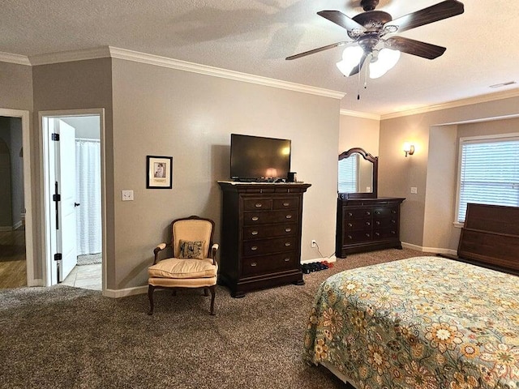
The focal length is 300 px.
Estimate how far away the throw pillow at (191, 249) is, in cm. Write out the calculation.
Opposite edges: (178, 249), (203, 249)
True size ≈ 28.7 cm
Size in pixels = 203 - 178 = 25 px
Depth = focal length · true size / size in pixels = 300 · 28.7 / 25 = 344.4 cm
